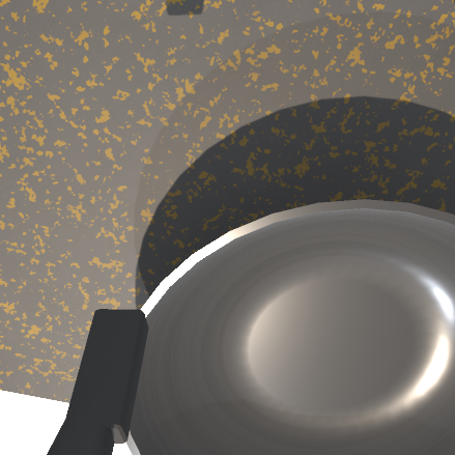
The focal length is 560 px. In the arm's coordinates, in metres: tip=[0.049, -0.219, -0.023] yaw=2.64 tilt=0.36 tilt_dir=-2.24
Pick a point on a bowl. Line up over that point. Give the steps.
Bowl: at (336, 338)
Where the gripper would land: (295, 214)
Gap right in the image ≈ 0.021 m
Gap up in the image ≈ -0.070 m
Image right, in the arm's axes = (cos(yaw), sin(yaw)) = (cos(2.64), sin(2.64)) = (-0.877, 0.481)
Image up, in the arm's axes = (-sin(yaw), cos(yaw)) = (-0.481, -0.877)
Move = gap right × image right + gap up × image up = 0.021 × (-0.877, 0.481) + (-0.070) × (-0.481, -0.877) = (0.015, 0.071) m
Target = tip + move = (0.049, -0.219) + (0.015, 0.071) = (0.064, -0.148) m
Distance to move = √(0.015² + 0.071²) = 0.073 m
Lined up before moving (within 0.02 m)? 0.073 ≥ 0.02, so no
